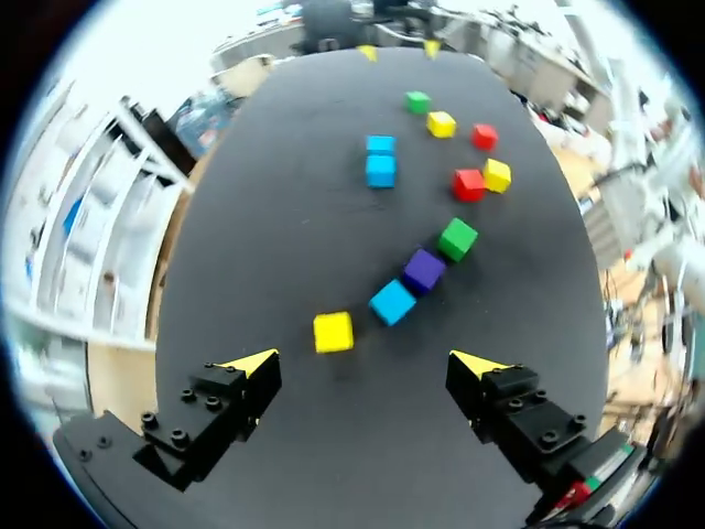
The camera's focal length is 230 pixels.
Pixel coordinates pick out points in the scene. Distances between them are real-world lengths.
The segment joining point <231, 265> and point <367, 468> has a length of 0.292 metres.
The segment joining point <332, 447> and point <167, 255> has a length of 1.663 metres.
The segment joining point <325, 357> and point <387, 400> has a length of 0.077 metres.
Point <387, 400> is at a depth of 0.204 metres.
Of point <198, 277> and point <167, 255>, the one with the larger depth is point <167, 255>.
